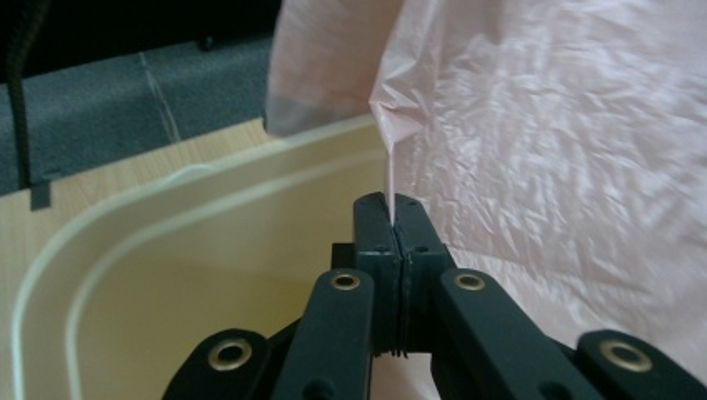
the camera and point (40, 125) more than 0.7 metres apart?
yes
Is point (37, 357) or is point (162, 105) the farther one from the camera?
point (162, 105)
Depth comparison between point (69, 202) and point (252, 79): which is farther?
point (252, 79)
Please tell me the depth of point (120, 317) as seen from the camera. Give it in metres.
0.4
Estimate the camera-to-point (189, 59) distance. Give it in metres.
1.5
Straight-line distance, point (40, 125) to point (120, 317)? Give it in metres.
1.3
